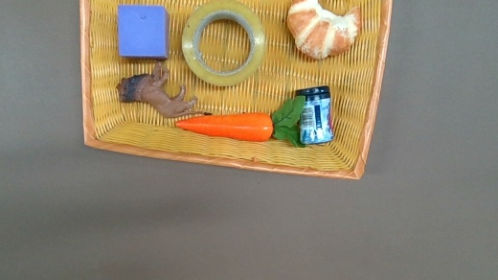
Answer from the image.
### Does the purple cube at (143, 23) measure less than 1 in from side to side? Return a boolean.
False

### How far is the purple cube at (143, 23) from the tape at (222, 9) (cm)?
About 10 cm.

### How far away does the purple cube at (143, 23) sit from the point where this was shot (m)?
About 0.47 m.

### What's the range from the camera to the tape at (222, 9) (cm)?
About 48 cm.

